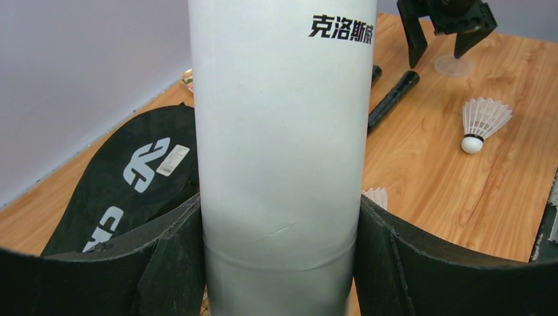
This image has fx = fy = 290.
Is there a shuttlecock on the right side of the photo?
Yes, there is.
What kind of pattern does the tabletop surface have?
It has a wood-grain pattern.
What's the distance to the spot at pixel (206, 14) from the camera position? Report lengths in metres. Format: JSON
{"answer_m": 0.081}
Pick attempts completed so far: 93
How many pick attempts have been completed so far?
So far, 93 pick attempts have been completed.
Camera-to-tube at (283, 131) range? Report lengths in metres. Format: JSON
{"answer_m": 0.082}
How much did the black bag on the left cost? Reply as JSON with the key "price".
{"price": "can't tell from the photo"}
